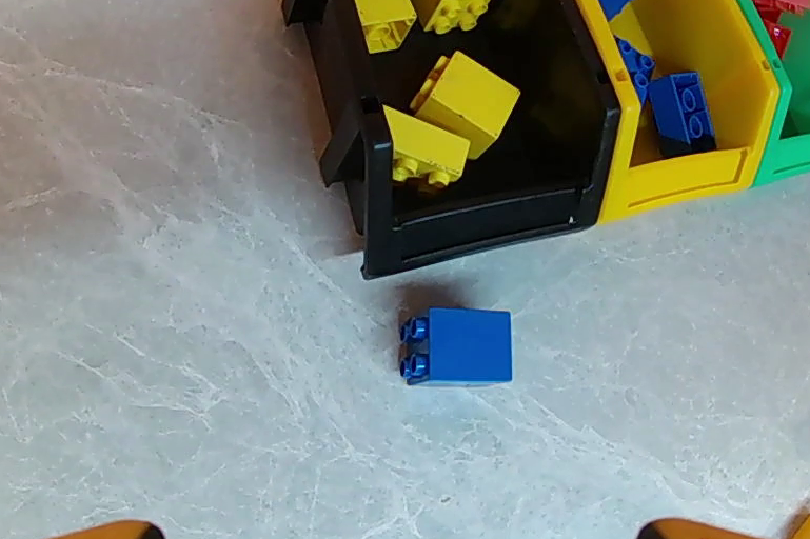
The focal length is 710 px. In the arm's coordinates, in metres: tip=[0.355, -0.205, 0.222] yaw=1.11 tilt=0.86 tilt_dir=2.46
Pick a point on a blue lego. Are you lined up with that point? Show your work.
Blue lego: at (456, 346)
Spot straight below the gripper: (225, 476)
Error right in the image ≈ 0.094 m
Error up in the image ≈ 0.056 m
Image right, in the arm's axes = (cos(yaw), sin(yaw)) = (cos(1.11), sin(1.11)) = (0.445, 0.896)
Image up, in the arm's axes = (-sin(yaw), cos(yaw)) = (-0.896, 0.445)
Move = error right · image right + error up · image up = 0.094 · (0.445, 0.896) + 0.056 · (-0.896, 0.445) = (-0.008, 0.109) m
Target = tip + move = (0.355, -0.205) + (-0.008, 0.109) = (0.347, -0.096) m
Distance to move = √((-0.008)² + 0.109²) = 0.109 m
Lined up (within 0.02 m)? 0.109 ≥ 0.02, so no
